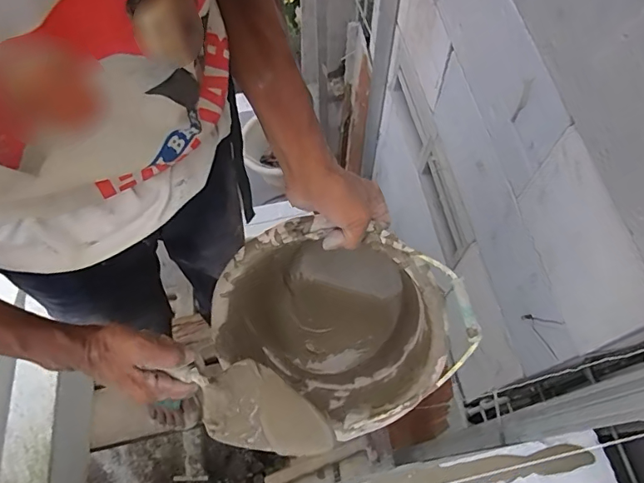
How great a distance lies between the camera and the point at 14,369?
109.7 centimetres

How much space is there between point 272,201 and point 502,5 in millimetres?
847

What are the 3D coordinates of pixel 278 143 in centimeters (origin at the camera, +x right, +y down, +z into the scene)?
(-4.6, -10.3, 49.6)

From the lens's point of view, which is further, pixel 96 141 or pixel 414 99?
pixel 414 99

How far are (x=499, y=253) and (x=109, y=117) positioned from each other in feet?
2.341

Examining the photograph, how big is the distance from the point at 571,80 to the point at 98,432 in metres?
1.311

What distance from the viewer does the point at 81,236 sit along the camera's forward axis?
0.449 meters

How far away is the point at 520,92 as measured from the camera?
0.710 m

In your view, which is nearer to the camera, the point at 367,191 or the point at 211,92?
the point at 211,92

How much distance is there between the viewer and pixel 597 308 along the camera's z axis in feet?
1.962

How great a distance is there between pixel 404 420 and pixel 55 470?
940 mm

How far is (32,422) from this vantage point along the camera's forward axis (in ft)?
3.454

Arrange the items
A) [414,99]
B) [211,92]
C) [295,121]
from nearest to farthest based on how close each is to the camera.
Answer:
[211,92] < [295,121] < [414,99]

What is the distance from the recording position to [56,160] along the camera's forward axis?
0.331 metres

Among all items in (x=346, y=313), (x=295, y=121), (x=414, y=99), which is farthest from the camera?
(x=414, y=99)

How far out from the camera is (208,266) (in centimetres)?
89.3

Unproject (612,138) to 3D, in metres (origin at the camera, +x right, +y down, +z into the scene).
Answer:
(0.320, -0.113, 0.517)

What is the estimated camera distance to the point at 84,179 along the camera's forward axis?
0.372m

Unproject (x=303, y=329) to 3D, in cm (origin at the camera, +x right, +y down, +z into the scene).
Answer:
(-2.9, 13.6, 72.7)

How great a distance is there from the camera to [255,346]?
2.198 ft

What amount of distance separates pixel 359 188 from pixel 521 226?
14.88 inches

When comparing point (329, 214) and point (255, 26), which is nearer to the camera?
point (255, 26)

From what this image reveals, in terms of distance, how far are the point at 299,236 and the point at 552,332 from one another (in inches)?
17.14
